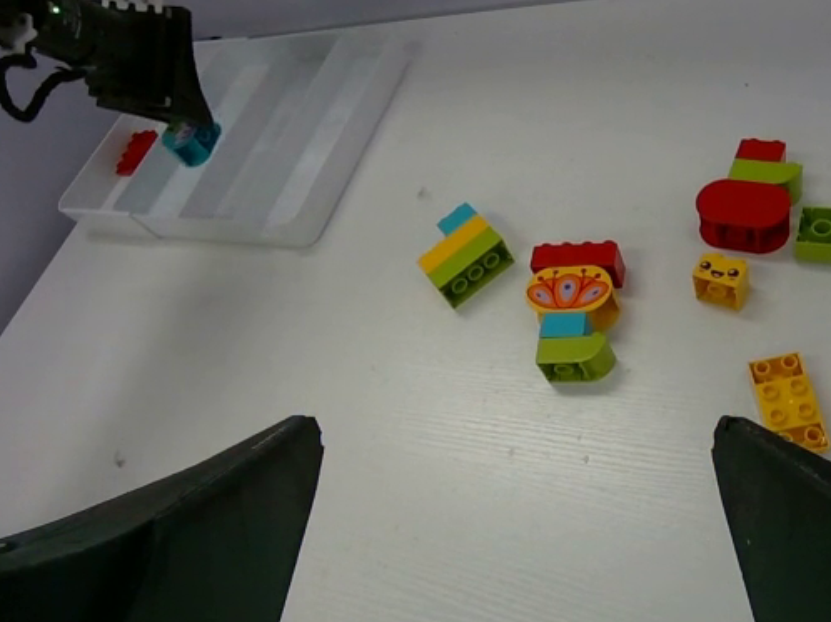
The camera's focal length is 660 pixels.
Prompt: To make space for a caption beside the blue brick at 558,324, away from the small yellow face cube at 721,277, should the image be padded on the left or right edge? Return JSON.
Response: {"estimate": "left"}

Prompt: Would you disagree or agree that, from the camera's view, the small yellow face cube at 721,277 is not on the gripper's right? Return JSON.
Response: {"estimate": "disagree"}

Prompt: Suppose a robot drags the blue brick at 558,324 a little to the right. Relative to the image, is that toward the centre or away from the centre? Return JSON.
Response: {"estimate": "away from the centre"}

